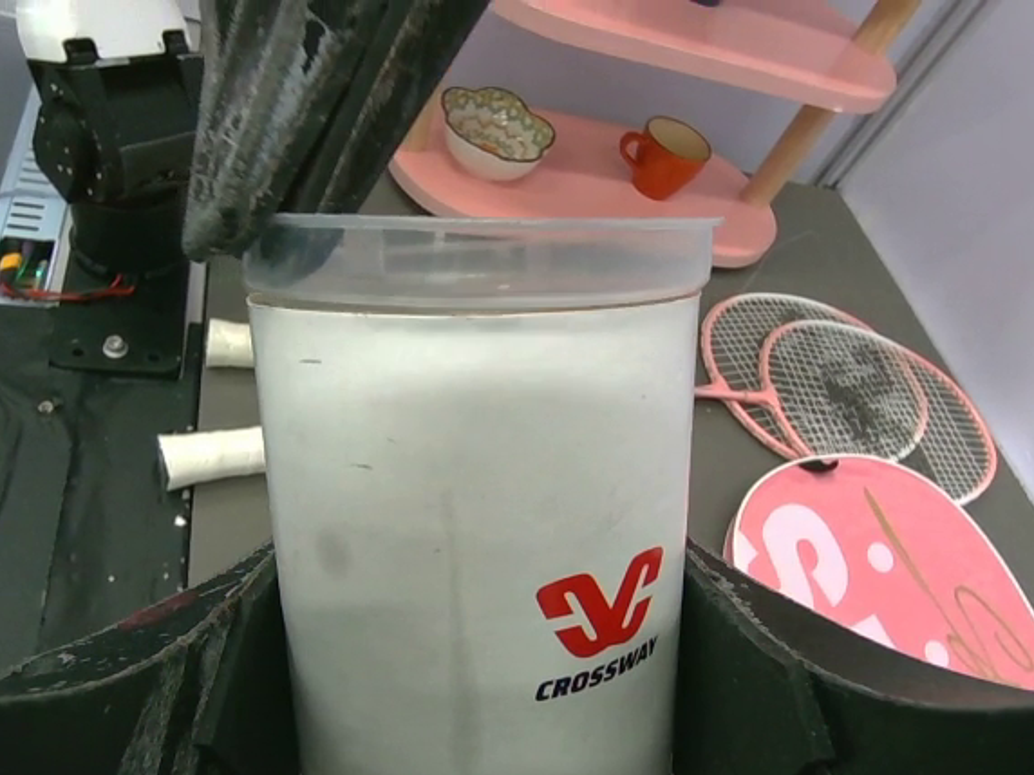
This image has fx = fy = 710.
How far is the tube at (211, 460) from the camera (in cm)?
40.1
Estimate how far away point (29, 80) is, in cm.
53.0
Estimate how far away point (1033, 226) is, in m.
0.687
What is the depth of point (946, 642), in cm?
47.9
